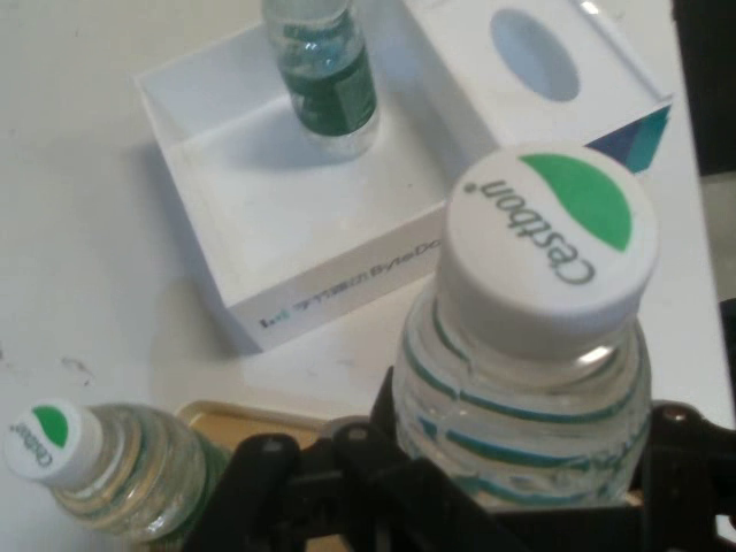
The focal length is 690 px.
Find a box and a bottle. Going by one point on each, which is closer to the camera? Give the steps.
Box: at (307, 236), depth ≈ 49.8 cm
Bottle: at (123, 466), depth ≈ 28.2 cm
Compare the depths: 28.2 < 49.8
Closer to the camera: bottle
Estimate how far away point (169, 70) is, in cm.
48.7
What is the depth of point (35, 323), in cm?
49.8
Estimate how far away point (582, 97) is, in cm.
44.1
